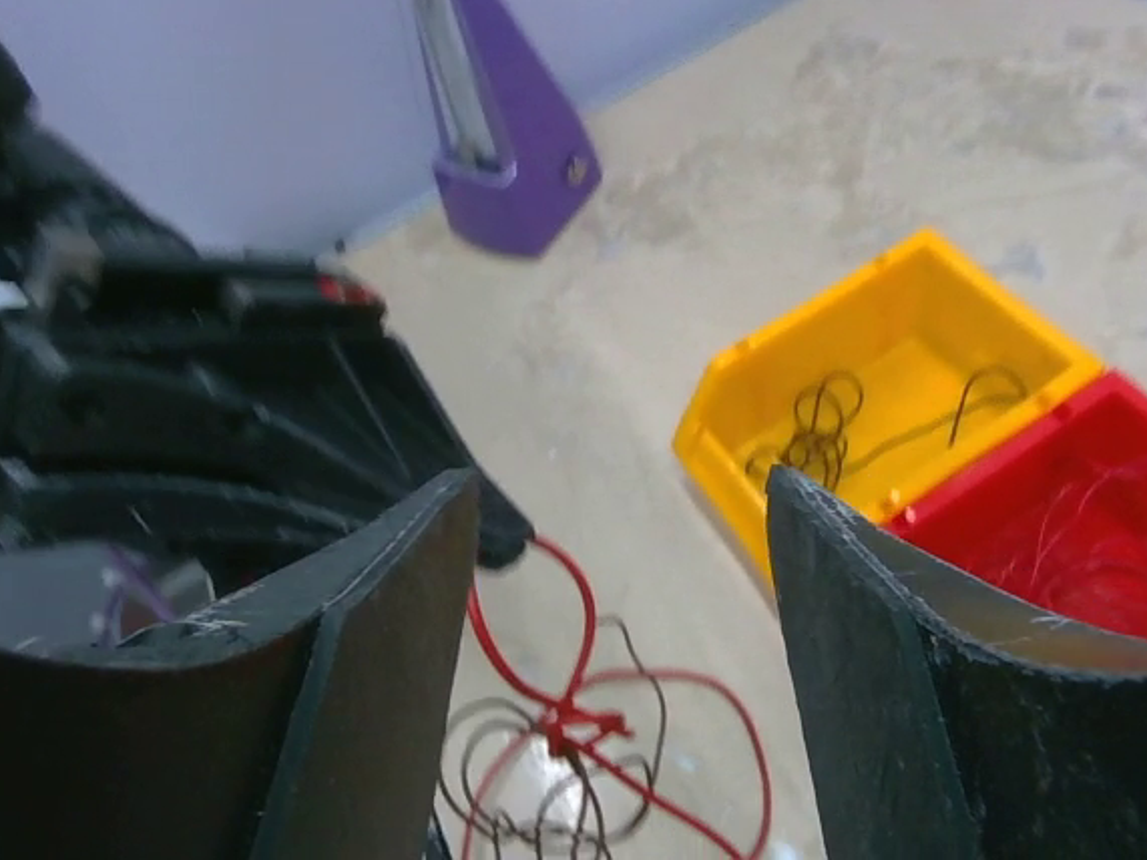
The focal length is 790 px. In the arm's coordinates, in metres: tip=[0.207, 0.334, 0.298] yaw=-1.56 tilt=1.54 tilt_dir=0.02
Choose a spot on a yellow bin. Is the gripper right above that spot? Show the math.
Yellow bin: pixel (898, 376)
Spot straight below the gripper: (773, 787)
Gap right in the picture ≈ 0.099 m
Gap up in the picture ≈ 0.213 m
Picture right, in the arm's axes = (cos(yaw), sin(yaw)) = (cos(-1.56), sin(-1.56)) = (0.011, -1.000)
Picture up, in the arm's axes = (-sin(yaw), cos(yaw)) = (1.000, 0.011)
Move = gap right * picture right + gap up * picture up = 0.099 * (0.011, -1.000) + 0.213 * (1.000, 0.011) = (0.214, -0.097) m
Target = tip + move = (0.207, 0.334) + (0.214, -0.097) = (0.421, 0.237) m
Length of the move = sqrt(0.214^2 + (-0.097)^2) = 0.235 m
Lined up (within 0.02 m)? 0.235 >= 0.02, so no
